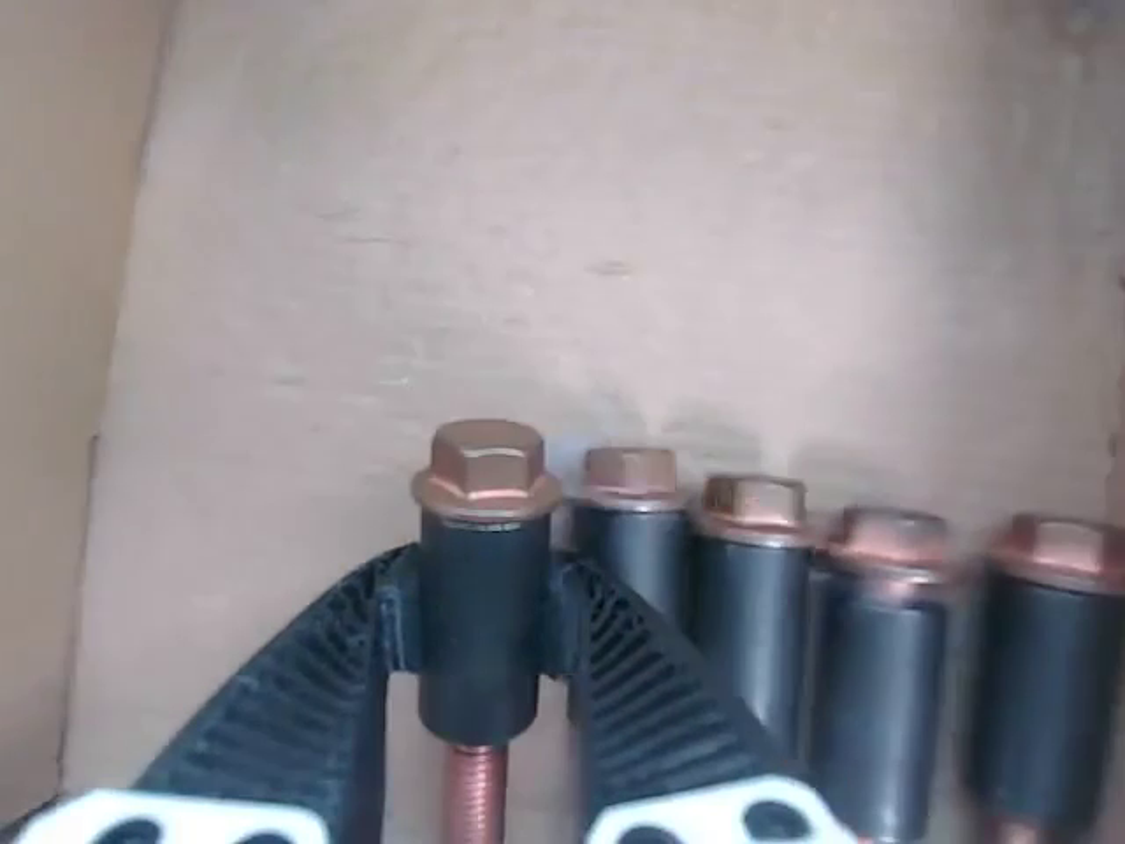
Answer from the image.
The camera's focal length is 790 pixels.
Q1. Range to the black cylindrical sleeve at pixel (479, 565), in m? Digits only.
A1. 0.110

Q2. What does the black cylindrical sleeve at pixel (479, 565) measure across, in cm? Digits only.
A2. 1.7

